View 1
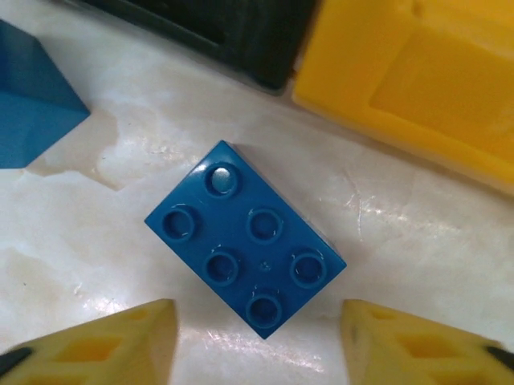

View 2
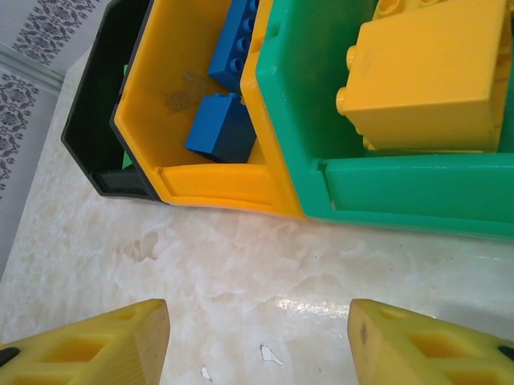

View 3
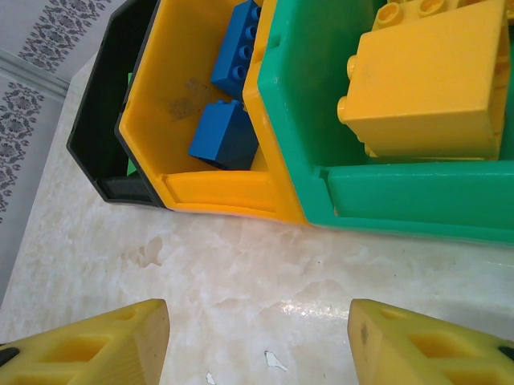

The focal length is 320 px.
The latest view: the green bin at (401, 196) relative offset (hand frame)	right 4.9 cm, up 2.5 cm and forward 2.8 cm
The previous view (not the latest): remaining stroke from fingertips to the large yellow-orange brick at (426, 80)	1.9 cm
